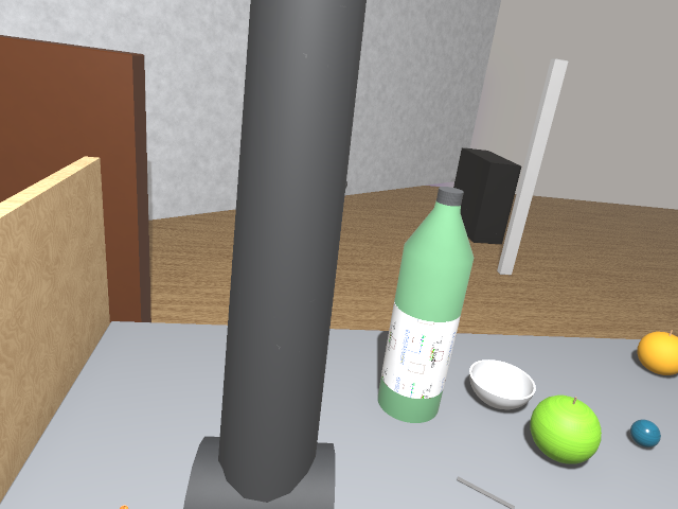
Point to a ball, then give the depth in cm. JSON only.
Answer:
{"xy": [645, 433], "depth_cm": 64.1}

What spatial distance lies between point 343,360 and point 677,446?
48.9cm

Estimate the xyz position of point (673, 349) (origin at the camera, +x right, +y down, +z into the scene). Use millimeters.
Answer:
(564, 160, 802)

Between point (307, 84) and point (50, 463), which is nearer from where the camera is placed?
point (307, 84)

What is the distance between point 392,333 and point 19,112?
149.7 cm

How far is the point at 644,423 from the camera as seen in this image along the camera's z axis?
649 mm

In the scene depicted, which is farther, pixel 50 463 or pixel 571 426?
pixel 571 426

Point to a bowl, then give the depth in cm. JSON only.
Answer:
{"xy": [501, 384], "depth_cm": 74.6}

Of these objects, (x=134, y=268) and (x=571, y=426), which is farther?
(x=134, y=268)

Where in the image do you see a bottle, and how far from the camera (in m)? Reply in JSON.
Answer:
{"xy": [426, 312], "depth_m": 0.595}

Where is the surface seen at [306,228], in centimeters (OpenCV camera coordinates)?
(-2.0, -1.6, 30.2)

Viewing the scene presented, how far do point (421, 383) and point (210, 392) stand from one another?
0.283 meters

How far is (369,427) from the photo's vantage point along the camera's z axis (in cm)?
63.8

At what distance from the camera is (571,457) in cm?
58.2

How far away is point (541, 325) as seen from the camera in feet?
7.993

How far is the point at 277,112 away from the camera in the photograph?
28.7 centimetres

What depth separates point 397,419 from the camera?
0.658m

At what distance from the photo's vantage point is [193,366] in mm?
720

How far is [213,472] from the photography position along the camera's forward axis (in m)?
0.344

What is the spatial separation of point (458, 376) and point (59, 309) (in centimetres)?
56.4
